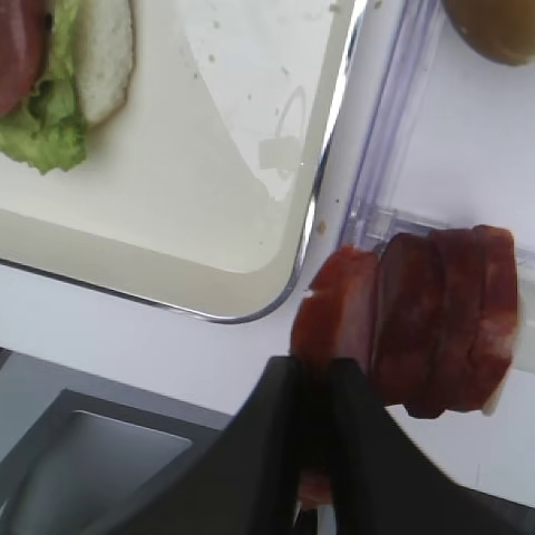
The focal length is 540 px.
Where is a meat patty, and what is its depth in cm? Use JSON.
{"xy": [409, 312], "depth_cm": 16.1}
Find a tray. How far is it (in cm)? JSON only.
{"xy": [186, 208], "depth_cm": 21.5}
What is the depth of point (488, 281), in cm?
15.5
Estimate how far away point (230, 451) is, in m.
0.080
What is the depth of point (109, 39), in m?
0.182
